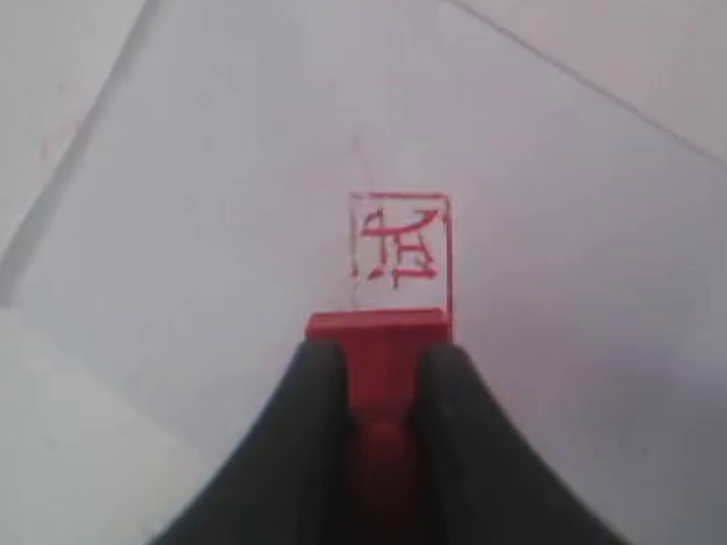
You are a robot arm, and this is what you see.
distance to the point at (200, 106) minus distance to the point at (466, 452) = 7.9 centimeters
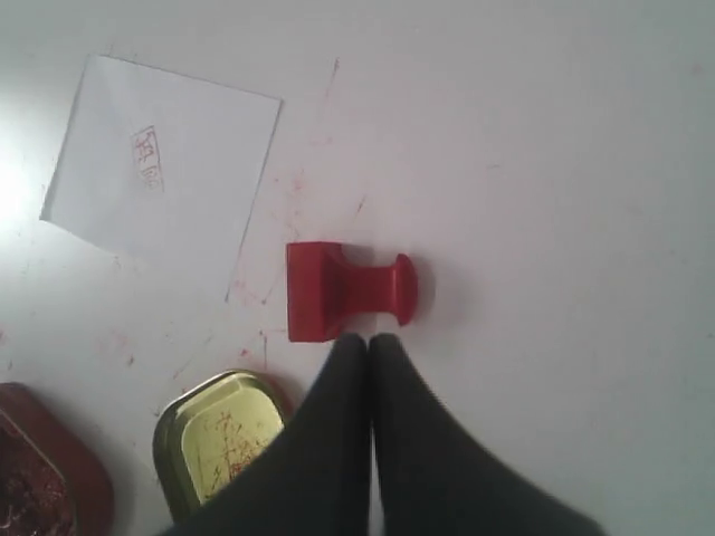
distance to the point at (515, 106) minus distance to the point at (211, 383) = -5.7 centimeters
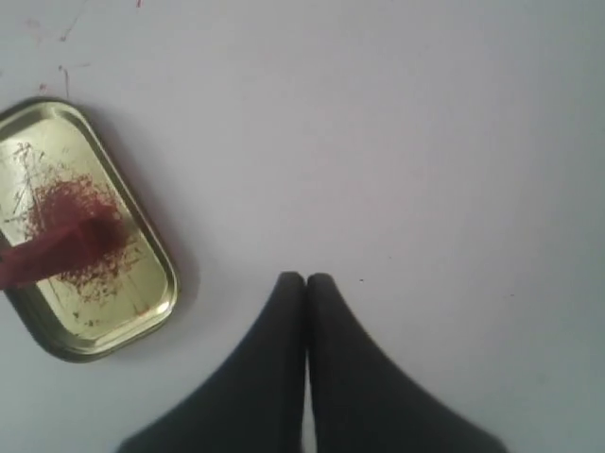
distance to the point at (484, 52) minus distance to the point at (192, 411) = 17.8 centimeters
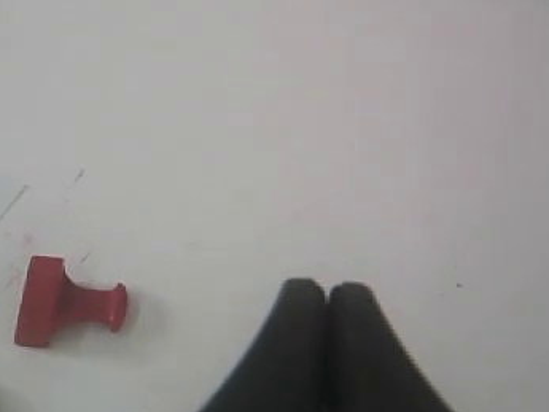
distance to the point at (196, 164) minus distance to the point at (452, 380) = 8.8 centimeters
